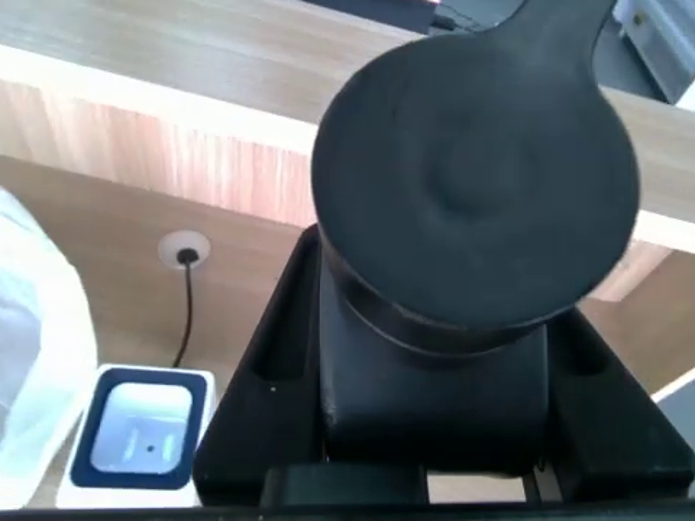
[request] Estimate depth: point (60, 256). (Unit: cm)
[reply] 37.2 cm.
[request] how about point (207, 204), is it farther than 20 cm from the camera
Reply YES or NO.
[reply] YES.
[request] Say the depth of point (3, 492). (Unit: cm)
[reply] 29.3 cm.
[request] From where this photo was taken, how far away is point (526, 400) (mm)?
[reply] 73 mm.
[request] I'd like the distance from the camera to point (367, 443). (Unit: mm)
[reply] 74 mm.
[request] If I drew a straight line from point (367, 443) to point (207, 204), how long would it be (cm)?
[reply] 52.3 cm.
